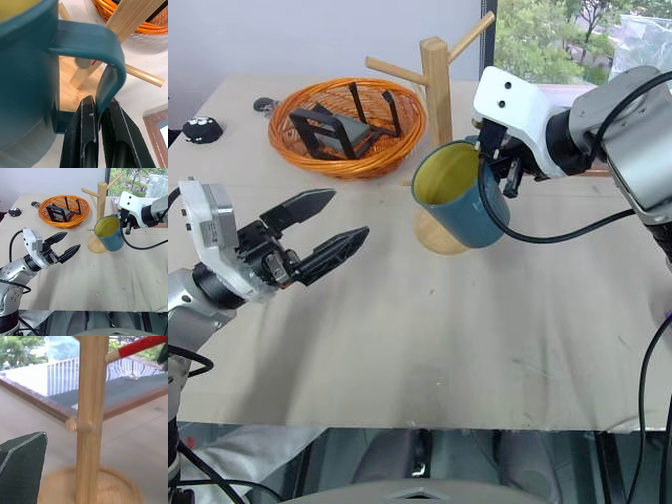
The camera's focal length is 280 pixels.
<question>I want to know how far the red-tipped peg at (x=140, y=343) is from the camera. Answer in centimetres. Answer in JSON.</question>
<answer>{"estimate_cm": 20.9}</answer>
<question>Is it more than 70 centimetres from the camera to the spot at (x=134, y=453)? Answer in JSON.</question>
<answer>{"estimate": false}</answer>
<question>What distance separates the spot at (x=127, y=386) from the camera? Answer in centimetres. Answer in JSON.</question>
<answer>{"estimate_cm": 60.0}</answer>
